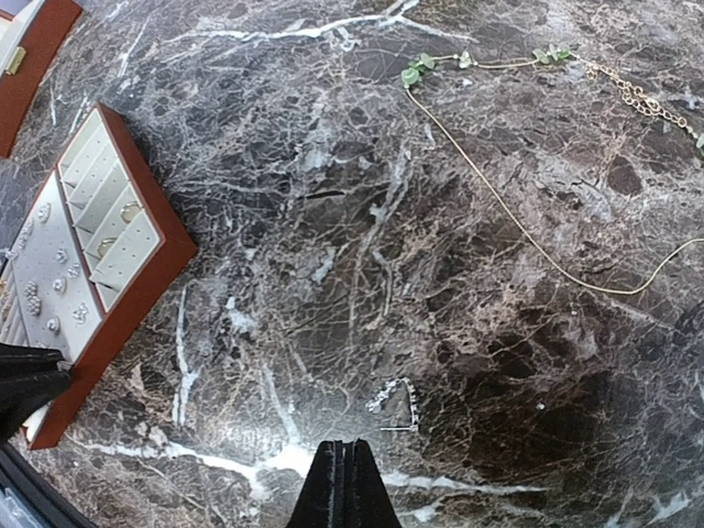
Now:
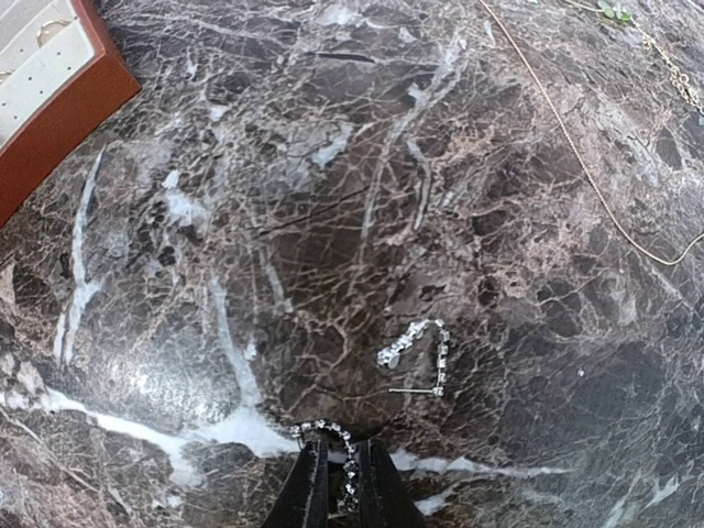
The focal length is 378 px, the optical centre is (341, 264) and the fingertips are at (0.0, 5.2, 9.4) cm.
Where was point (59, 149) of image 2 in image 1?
[157, 289]
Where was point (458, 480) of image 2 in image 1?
[442, 494]
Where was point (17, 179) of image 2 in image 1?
[133, 312]
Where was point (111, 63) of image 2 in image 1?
[171, 244]
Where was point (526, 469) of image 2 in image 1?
[501, 487]
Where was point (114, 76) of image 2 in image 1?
[177, 249]
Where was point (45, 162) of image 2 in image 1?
[150, 299]
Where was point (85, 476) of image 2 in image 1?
[196, 499]
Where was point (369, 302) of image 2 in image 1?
[360, 370]
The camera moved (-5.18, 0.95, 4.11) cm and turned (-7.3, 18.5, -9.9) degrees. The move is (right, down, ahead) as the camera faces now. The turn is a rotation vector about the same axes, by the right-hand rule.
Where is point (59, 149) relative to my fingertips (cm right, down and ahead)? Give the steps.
In image 1: (157, 289)
Lens distortion: too large to triangulate
Estimated depth ≈ 9.7 cm
Right of the camera ≈ -9.3 cm
Down from the camera ≈ -3.8 cm
Offset = (right, down, depth) − fingertips = (-9.3, -3.8, 9.7) − (0.0, 5.2, 9.4) = (-9.3, -9.0, 0.3) cm
Between the fingers? no
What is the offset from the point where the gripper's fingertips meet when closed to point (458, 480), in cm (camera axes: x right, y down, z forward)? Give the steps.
In image 1: (442, 494)
Lens distortion: noticeable, but triangulation still works here
Corrected for the turn = (442, 494) rotated by (7.3, -18.5, 9.9) degrees = (282, 432)
Parallax in x = 282 − 458 = -176 px
Pixels from centre = 282 − 341 = -59 px
Depth = (focal length × move right − pixels from centre × move ahead) / parallax = (378 × (-5.18) − (-59) × 4.11) / (-176) = (-1958.04 − (-242.49)) / (-176) = -1715.55 / (-176) = 9.7 cm
Right of the camera ≈ 3.5 cm
Down from the camera ≈ 6.5 cm
Offset = (right, down, depth) − fingertips = (3.5, 6.5, 9.7) − (0.0, 5.2, 9.4) = (3.5, 1.3, 0.3) cm
Between the fingers? maybe
